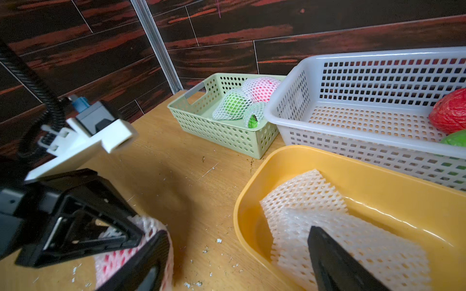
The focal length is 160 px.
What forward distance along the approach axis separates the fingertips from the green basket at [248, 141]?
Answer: about 8.9 inches
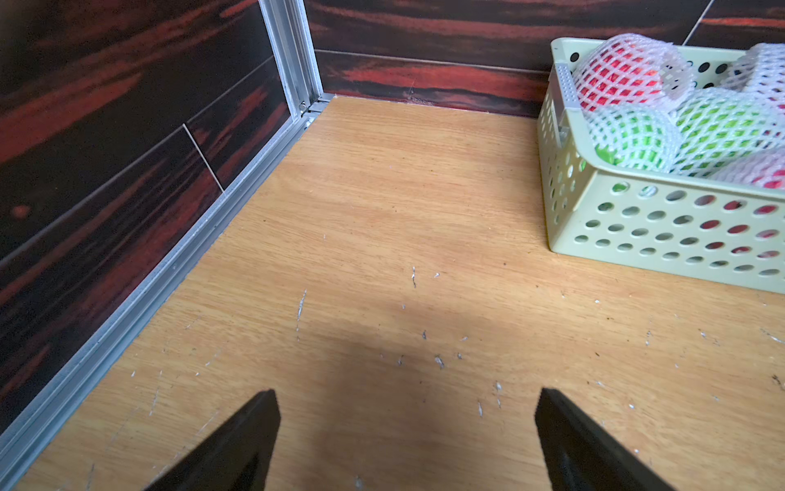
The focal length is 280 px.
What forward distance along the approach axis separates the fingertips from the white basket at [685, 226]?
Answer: about 4.0 inches
